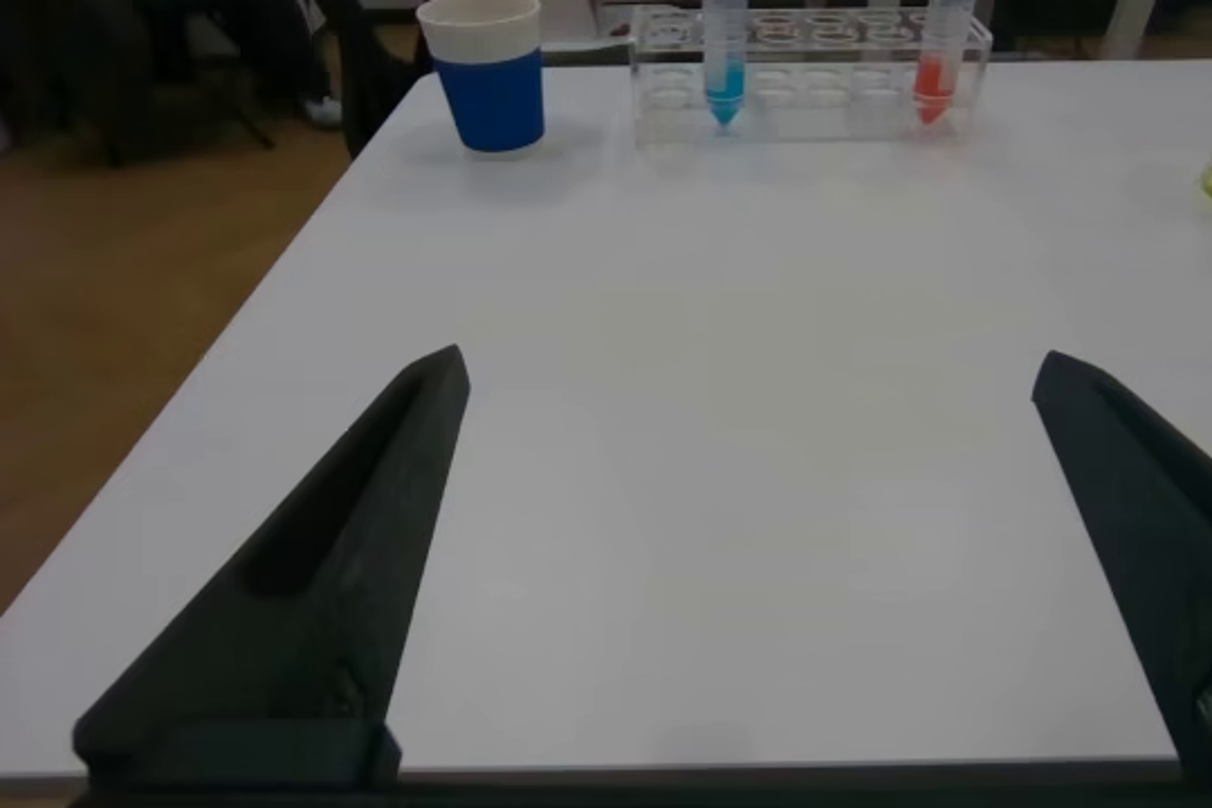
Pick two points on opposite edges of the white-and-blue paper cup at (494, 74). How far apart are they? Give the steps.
Real span ≈ 6.2 cm
Opposite edges: (440, 77), (539, 73)
Span in the image = sqrt((539 - 440)^2 + (77 - 73)^2) = 99 px
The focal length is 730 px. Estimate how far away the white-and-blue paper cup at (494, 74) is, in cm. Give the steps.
Distance from the camera = focal length * real span / span in the image = 730 * 6.2 / 99 = 45.7 cm
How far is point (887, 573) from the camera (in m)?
0.26
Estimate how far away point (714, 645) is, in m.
0.24
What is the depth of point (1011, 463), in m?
0.30
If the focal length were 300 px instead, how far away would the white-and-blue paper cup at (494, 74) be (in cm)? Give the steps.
Distance from the camera = focal length * real span / span in the image = 300 * 6.2 / 99 = 18.8 cm
